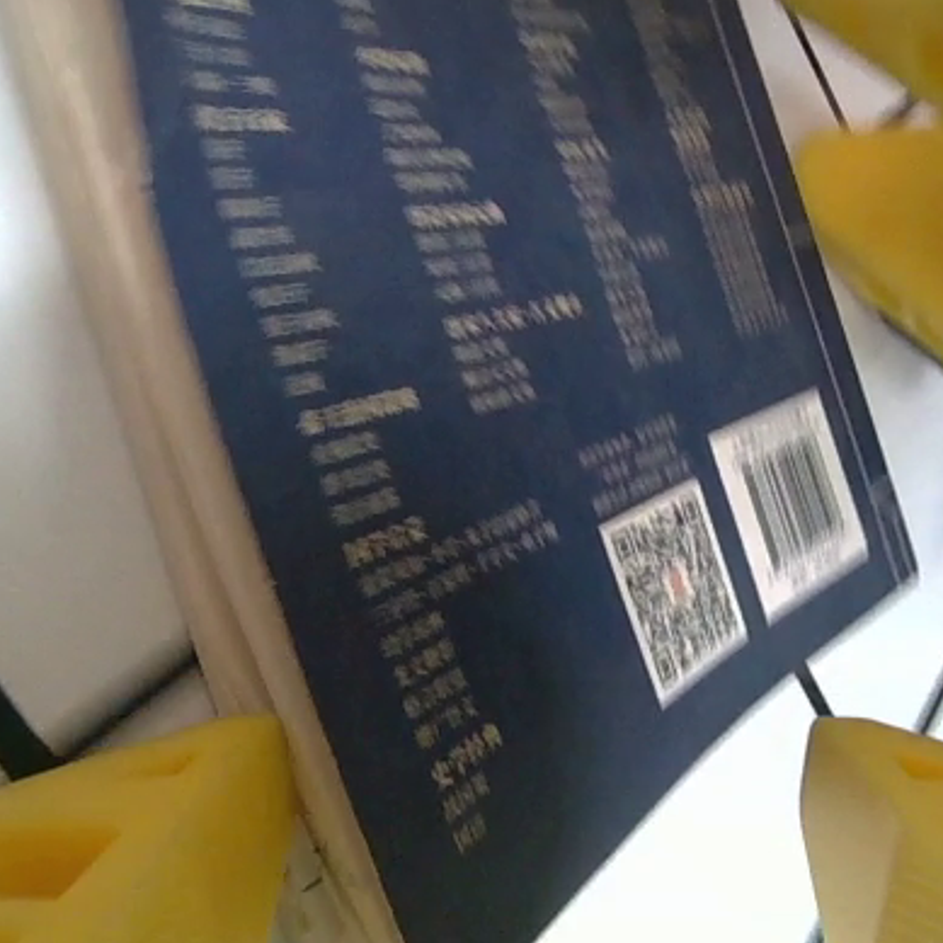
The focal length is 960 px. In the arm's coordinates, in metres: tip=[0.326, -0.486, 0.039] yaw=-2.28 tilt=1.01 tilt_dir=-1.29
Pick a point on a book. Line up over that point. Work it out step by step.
Book: at (490, 311)
Going straight down, the gripper lands at: (464, 759)
Offset right in the image ≈ 0.002 m
Offset up in the image ≈ 0.053 m
Image right, in the arm's axes = (cos(yaw), sin(yaw)) = (cos(-2.28), sin(-2.28)) = (-0.651, -0.759)
Image up, in the arm's axes = (-sin(yaw), cos(yaw)) = (0.759, -0.651)
Move = offset right * image right + offset up * image up = 0.002 * (-0.651, -0.759) + 0.053 * (0.759, -0.651) = (0.039, -0.036) m
Goal = tip + move = (0.326, -0.486) + (0.039, -0.036) = (0.365, -0.522) m
Length of the move = sqrt(0.039^2 + (-0.036)^2) = 0.053 m
Already lined up (within 0.02 m)? 0.053 >= 0.02, so no
